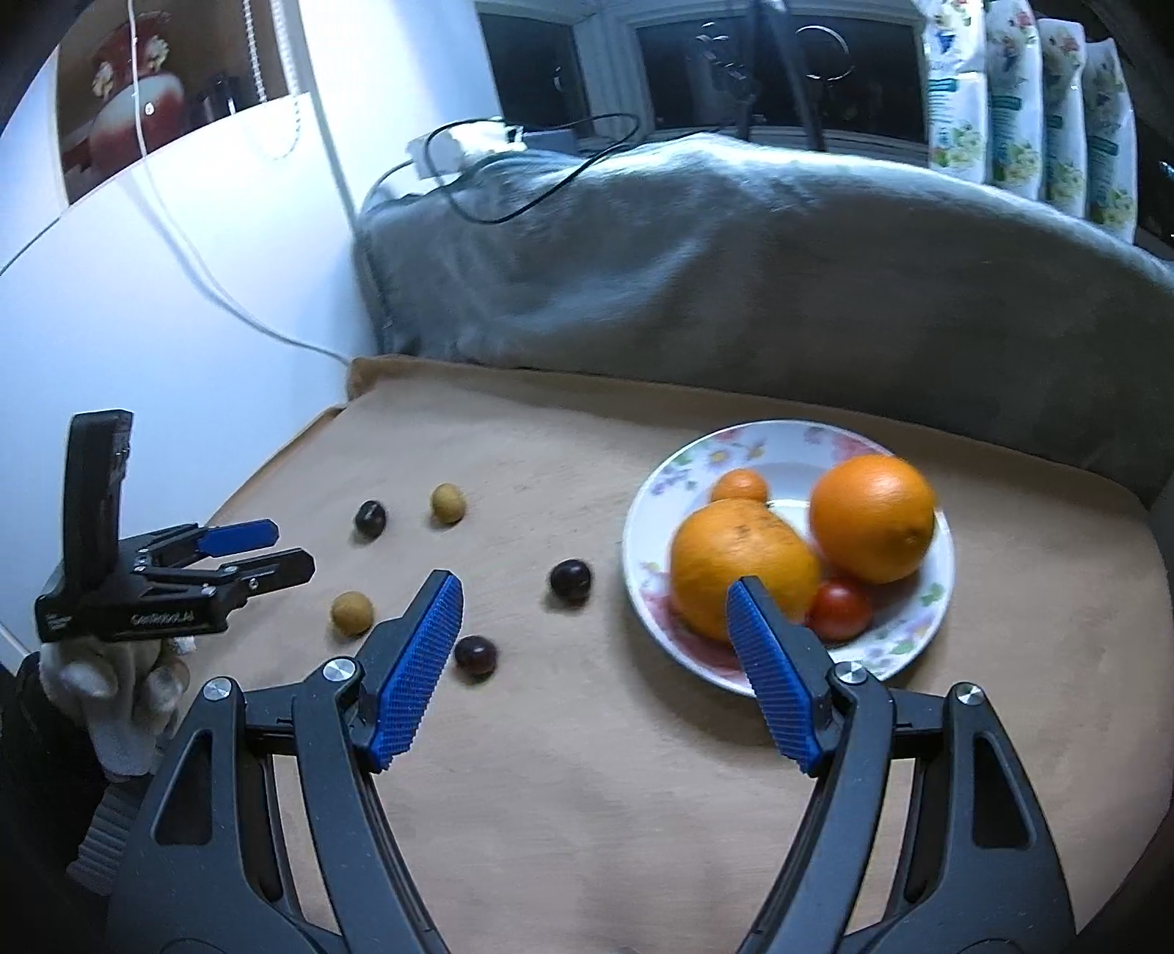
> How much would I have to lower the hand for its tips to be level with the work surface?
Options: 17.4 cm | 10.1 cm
10.1 cm
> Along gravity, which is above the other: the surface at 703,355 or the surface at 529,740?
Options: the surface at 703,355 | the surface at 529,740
the surface at 703,355
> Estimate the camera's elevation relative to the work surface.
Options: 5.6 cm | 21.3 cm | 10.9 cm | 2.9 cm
21.3 cm
